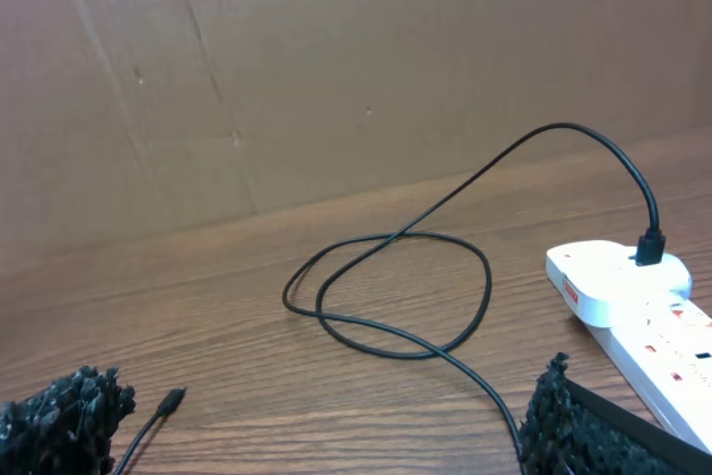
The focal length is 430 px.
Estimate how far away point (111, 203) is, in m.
0.665
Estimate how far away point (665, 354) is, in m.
0.256
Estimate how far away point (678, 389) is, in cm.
23.7
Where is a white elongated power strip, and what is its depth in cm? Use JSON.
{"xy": [682, 362], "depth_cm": 24.9}
